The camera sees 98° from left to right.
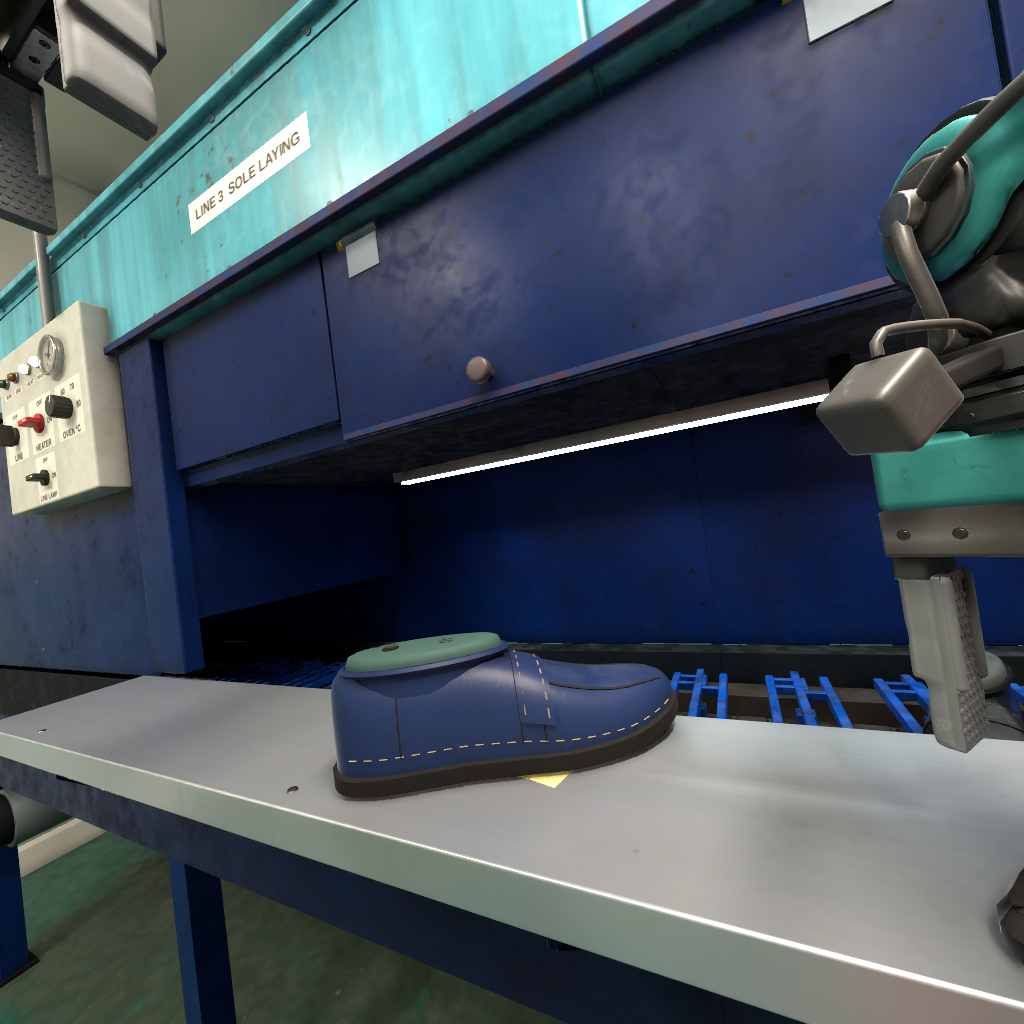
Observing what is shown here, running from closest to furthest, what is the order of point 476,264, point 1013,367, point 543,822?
point 1013,367 < point 543,822 < point 476,264

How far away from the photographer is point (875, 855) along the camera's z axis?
0.199 m

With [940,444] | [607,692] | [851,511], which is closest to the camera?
[940,444]

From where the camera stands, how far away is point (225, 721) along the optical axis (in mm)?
474

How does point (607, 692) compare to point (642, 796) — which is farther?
point (607, 692)

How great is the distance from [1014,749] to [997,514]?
0.206 metres

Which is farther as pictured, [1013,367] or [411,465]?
[411,465]

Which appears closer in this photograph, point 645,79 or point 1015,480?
point 1015,480

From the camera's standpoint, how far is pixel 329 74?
517mm

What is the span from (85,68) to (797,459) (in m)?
0.937

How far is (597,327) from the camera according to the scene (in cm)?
40.7

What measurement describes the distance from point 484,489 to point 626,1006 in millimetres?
883

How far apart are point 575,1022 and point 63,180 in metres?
3.110

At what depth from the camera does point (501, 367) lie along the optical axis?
453mm

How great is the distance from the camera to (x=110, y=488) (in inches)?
29.53

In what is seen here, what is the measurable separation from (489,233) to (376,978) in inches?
58.68

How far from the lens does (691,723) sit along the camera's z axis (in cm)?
33.9

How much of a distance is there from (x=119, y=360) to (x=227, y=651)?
1100 millimetres

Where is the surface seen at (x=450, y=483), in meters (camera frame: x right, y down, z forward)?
(-0.160, -0.074, 1.146)

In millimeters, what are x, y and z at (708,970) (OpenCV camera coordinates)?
(80, 187, 179)

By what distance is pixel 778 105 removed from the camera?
338 millimetres

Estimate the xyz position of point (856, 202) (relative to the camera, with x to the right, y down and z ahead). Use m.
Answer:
(0.250, -0.225, 0.319)

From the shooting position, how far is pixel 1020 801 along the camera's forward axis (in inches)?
8.64
